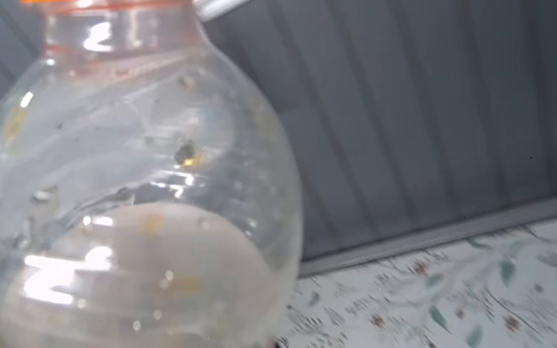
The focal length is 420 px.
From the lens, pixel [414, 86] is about 21.9 inches away.
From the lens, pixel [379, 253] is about 28.0 inches away.
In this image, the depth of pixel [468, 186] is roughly 26.7 inches.
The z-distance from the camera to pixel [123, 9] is 2.3 inches.
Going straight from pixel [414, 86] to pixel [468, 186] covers 7.5 inches.
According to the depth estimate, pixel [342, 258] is 28.6 inches from the camera.
